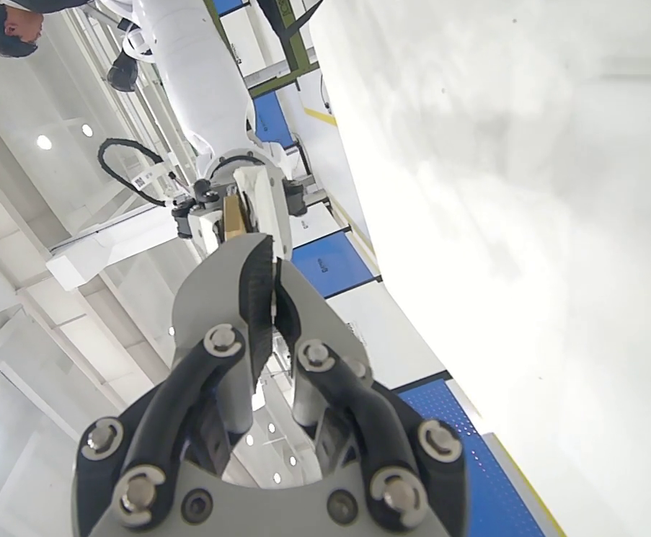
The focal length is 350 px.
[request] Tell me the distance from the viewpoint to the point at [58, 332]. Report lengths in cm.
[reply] 333.4 cm
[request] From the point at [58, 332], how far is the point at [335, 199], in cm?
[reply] 395.4 cm
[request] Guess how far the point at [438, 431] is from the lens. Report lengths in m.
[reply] 0.078 m
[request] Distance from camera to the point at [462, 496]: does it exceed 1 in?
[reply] Yes
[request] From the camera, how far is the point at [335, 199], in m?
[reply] 5.209 m
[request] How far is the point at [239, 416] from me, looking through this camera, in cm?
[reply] 9.2 cm
